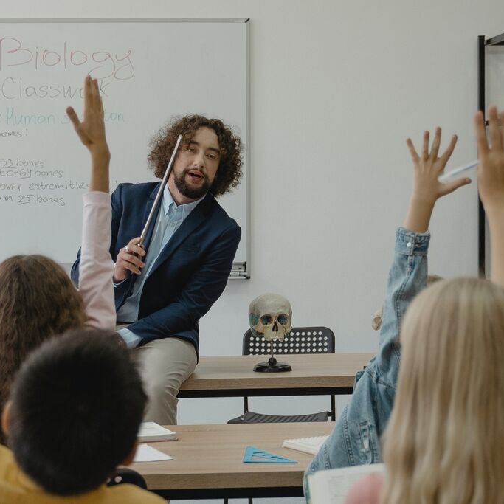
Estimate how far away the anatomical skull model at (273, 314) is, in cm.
314.1
